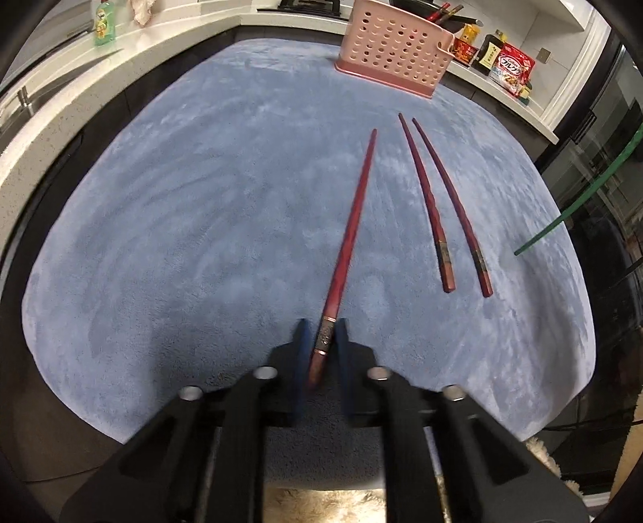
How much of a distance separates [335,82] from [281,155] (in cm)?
20.2

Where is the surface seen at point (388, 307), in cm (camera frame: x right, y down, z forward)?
(3.8, 2.7, 14.0)

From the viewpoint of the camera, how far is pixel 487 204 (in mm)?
221

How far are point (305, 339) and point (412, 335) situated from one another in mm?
68

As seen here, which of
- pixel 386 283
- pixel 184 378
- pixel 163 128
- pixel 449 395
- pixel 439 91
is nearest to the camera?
pixel 449 395

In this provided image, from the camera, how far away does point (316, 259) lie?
14.4 centimetres

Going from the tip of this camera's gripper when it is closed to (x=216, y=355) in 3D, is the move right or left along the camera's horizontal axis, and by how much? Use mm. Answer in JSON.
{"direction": "left", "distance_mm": 52}

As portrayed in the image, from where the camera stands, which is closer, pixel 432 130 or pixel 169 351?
pixel 169 351

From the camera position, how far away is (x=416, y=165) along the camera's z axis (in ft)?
0.702

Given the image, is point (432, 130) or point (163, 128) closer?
point (163, 128)

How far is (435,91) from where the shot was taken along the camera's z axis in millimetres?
393

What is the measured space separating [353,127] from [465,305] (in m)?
0.194

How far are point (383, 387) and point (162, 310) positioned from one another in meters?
0.113

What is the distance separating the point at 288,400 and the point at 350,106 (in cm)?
29.1

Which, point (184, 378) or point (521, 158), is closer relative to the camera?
point (184, 378)

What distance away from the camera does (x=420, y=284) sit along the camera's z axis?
152 mm

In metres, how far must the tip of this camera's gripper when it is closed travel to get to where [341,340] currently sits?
0.027

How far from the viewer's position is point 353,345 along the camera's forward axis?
0.100 meters

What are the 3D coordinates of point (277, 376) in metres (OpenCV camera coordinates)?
(-0.015, 0.039, 0.077)

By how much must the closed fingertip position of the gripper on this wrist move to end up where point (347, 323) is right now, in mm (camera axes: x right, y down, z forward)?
(14, -1, 0)

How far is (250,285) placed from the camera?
129mm

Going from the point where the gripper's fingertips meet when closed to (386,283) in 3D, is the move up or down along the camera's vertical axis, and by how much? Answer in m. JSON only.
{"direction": "up", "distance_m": 0.021}

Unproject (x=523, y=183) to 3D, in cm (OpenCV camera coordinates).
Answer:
(33.4, -12.8, 29.3)

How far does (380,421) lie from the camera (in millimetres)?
64

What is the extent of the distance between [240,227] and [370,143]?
0.493 feet

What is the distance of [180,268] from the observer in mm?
124

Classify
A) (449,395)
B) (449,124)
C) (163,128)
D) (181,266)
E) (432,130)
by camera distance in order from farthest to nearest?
(449,124) > (432,130) > (163,128) > (181,266) > (449,395)
